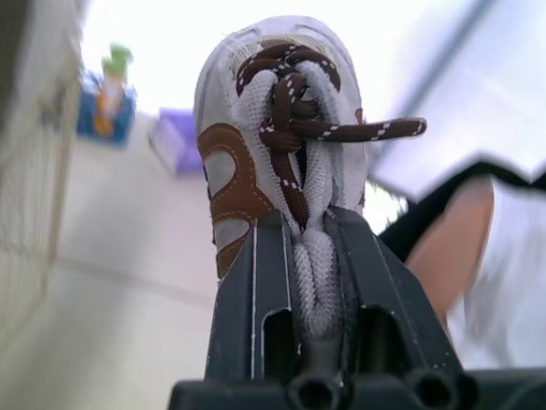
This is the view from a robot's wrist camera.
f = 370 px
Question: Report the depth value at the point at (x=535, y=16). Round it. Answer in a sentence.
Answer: The point at (x=535, y=16) sits 81 cm from the camera.

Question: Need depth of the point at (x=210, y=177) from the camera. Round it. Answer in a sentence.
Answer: From the lens, the point at (x=210, y=177) is about 11 cm away.

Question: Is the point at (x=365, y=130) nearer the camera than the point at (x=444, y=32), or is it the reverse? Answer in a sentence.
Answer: Out of the point at (x=365, y=130) and the point at (x=444, y=32), closest to the camera is the point at (x=365, y=130).

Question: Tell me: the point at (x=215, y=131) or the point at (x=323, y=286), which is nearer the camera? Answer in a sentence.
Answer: Between the point at (x=323, y=286) and the point at (x=215, y=131), the nearer to the camera turns out to be the point at (x=323, y=286).

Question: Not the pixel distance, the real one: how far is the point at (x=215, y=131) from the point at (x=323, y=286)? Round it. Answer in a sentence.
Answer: The Euclidean distance from the point at (x=215, y=131) to the point at (x=323, y=286) measures 6 cm.

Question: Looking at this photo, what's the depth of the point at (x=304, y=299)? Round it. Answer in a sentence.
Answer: From the lens, the point at (x=304, y=299) is about 7 cm away.

